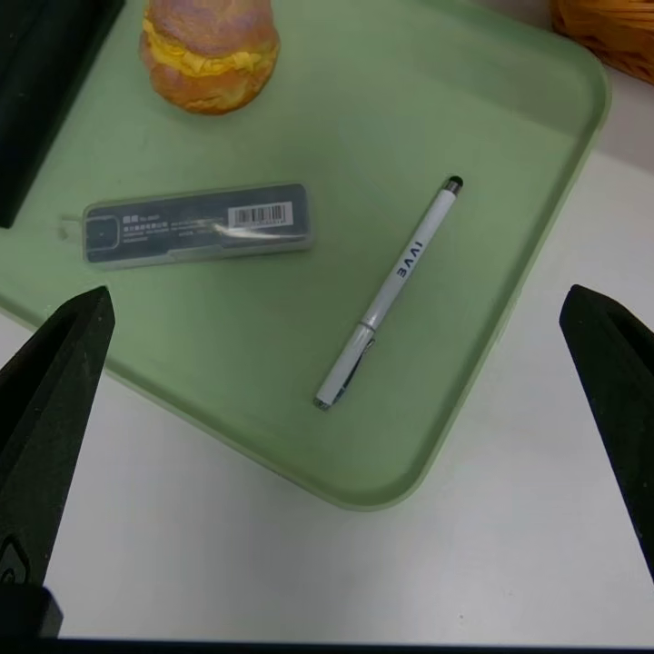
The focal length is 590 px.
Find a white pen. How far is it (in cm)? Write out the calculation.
Pixel: (334, 387)
Edges: (321, 408), (457, 177)
Apparent span = √((457 - 321)² + (408 - 177)²) = 268 px
Actual span ≈ 13.9 cm
Distance = focal length · actual span / apparent span = 590 · 13.9 / 268 = 30.6 cm
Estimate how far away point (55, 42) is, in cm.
32.3
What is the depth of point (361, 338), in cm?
30.1
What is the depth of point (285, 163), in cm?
32.8
